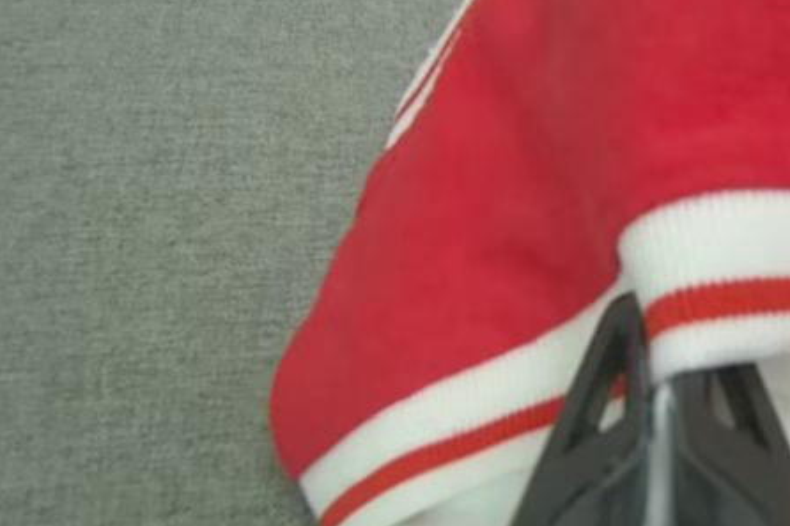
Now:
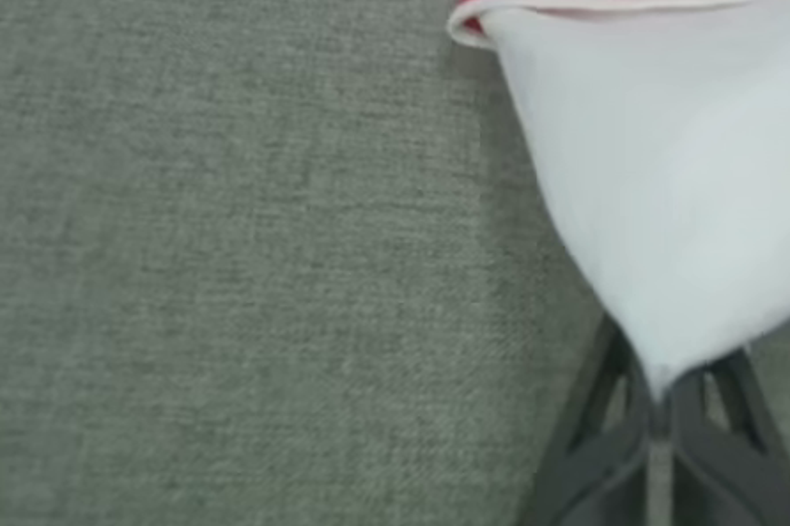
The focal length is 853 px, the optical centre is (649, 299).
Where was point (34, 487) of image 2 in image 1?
out of view
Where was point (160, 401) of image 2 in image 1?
out of view
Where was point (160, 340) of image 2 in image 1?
out of view
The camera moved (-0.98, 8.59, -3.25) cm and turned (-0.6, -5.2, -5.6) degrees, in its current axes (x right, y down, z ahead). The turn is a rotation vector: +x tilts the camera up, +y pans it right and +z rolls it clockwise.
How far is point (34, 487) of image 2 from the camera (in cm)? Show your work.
Same point in image 1: out of view, so can't triangulate
Depth ≈ 10.3 cm
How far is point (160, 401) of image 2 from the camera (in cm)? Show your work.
Same point in image 1: out of view, so can't triangulate
Depth ≈ 11.2 cm
